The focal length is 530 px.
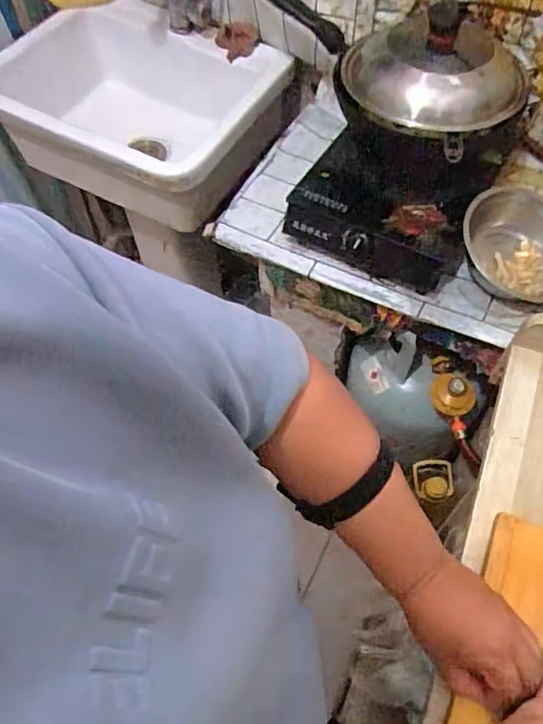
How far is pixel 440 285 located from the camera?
2.849ft

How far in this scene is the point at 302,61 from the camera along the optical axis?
107.6 centimetres

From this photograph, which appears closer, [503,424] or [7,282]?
[7,282]

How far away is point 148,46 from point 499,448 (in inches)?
43.03

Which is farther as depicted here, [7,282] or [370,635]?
[370,635]

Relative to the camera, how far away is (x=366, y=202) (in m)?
0.877

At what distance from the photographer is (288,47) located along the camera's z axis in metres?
1.056

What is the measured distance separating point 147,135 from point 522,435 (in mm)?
1086

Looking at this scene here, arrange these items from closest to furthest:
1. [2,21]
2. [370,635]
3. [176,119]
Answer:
[370,635], [2,21], [176,119]

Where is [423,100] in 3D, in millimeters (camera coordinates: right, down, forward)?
(224, -378, 777)

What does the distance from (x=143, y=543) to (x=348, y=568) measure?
0.668 m

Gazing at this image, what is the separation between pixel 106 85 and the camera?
4.133 ft

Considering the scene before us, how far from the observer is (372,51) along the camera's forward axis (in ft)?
2.652

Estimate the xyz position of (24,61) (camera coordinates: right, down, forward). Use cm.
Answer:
(-53.6, -65.9, 127.3)

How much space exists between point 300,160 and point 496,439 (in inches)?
27.63

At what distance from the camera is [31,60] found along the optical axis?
4.166 ft

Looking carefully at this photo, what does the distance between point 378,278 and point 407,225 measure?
96mm

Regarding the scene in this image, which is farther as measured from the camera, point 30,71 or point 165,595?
point 30,71

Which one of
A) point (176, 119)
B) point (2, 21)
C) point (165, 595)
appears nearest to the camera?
point (165, 595)

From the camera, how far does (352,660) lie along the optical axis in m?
0.801

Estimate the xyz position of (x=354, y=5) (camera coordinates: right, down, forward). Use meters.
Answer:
(0.149, -0.618, 0.950)

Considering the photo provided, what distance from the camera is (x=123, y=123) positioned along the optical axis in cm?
128.7

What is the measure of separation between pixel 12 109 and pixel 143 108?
1.013ft
